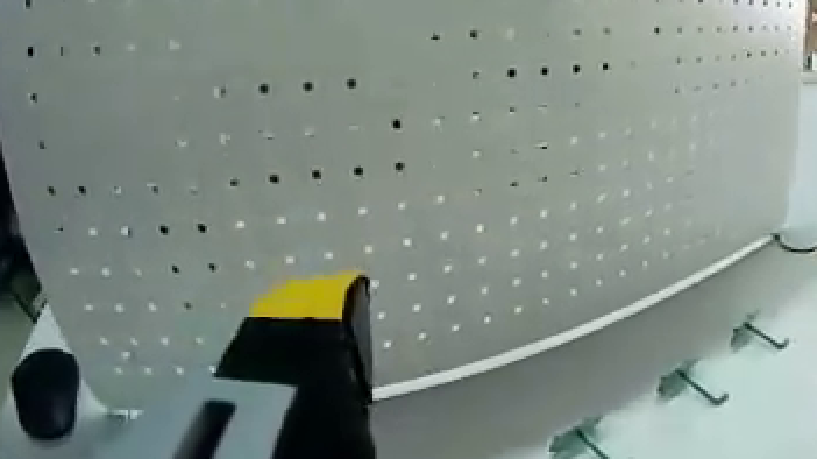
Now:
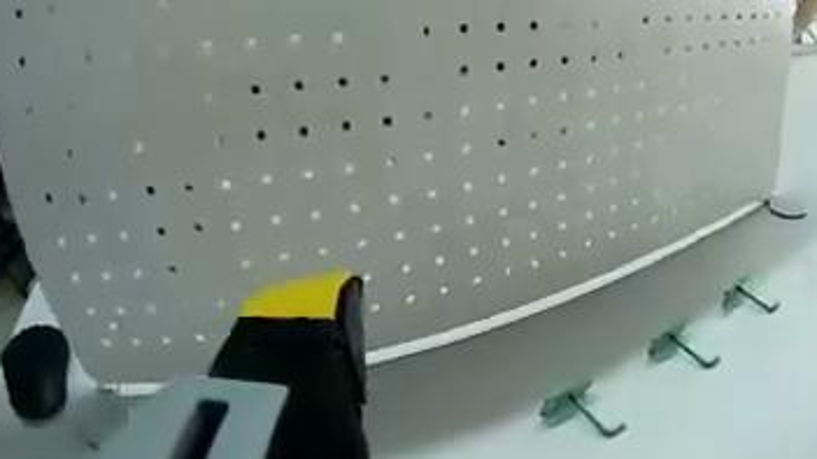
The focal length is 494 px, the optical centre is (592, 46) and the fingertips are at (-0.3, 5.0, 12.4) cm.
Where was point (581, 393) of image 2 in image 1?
[590, 430]
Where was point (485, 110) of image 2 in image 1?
[495, 154]
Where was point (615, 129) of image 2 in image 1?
[626, 170]
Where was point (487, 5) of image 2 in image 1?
[498, 52]
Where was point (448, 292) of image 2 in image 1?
[458, 330]
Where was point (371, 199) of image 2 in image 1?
[383, 241]
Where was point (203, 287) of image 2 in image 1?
[217, 323]
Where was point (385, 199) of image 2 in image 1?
[398, 241]
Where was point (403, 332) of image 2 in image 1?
[410, 369]
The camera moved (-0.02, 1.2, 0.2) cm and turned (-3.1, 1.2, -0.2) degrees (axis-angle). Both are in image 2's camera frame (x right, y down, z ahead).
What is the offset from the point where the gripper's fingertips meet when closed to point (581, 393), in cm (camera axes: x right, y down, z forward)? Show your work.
In image 1: (590, 430)
Lens distortion: too large to triangulate
Depth ≈ 26.4 cm
Right of the camera ≈ -0.7 cm
Down from the camera ≈ 22.6 cm
From the fingertips = (right, down, depth) − fingertips = (-0.7, 22.6, 26.4) − (-0.3, 5.0, 12.4) = (-0.4, 17.6, 14.0) cm
Would the fingertips close on that exact spot? no
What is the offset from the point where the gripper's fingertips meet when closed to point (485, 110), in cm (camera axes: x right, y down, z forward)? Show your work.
In image 1: (495, 154)
Lens distortion: too large to triangulate
Depth ≈ 31.2 cm
Right of the camera ≈ -6.9 cm
Down from the camera ≈ 4.1 cm
From the fingertips = (right, down, depth) − fingertips = (-6.9, 4.1, 31.2) − (-0.3, 5.0, 12.4) = (-6.6, -0.9, 18.8) cm
Would the fingertips close on that exact spot? no
